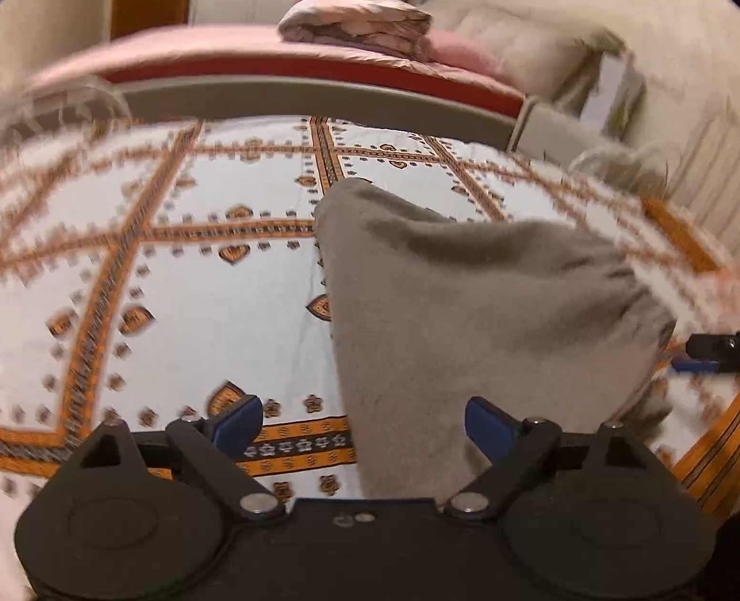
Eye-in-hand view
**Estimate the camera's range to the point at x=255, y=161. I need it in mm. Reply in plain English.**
Looking through the camera, the point at x=255, y=161 is about 399 mm away.

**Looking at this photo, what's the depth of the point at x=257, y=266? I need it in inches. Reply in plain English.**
The camera is separated from the point at x=257, y=266 by 10.6 in.

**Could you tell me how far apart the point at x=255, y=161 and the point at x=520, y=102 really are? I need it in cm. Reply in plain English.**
The 3D distance between the point at x=255, y=161 and the point at x=520, y=102 comes to 121.8 cm.

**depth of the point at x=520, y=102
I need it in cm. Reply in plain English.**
The depth of the point at x=520, y=102 is 116.1 cm.

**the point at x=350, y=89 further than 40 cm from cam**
yes

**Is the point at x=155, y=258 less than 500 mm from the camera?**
yes

